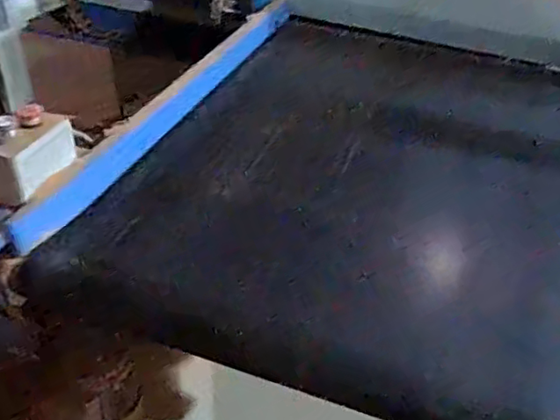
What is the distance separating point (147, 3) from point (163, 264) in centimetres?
170.5

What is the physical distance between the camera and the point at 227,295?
1.042 meters

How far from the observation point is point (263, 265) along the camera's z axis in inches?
40.35

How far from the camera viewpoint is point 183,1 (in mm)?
2356

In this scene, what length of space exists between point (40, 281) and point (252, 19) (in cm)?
81.1

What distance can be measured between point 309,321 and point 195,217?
0.277 meters

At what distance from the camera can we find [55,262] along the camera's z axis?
3.312ft

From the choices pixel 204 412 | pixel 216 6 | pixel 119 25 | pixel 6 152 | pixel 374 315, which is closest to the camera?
pixel 6 152

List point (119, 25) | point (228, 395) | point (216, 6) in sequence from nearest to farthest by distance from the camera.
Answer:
1. point (228, 395)
2. point (216, 6)
3. point (119, 25)

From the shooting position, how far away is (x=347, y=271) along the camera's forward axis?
3.311ft

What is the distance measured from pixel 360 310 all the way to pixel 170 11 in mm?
1828

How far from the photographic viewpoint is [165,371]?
48.22 inches

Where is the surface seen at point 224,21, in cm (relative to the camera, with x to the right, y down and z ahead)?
(-16.7, -56.7, 172.2)

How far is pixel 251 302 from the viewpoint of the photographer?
3.433ft

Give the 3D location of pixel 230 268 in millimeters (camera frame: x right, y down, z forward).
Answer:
(-89, 106, 1038)

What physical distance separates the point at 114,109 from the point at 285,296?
1947mm

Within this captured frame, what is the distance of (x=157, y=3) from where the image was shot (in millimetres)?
2401

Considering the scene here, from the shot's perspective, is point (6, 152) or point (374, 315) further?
point (374, 315)

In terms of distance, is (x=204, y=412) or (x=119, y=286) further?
(x=204, y=412)

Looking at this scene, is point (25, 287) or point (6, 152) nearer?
point (6, 152)

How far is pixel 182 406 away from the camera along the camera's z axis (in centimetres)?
127.1

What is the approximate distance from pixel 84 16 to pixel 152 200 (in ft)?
5.689

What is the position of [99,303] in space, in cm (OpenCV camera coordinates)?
(-32.5, 16.9, 103.5)
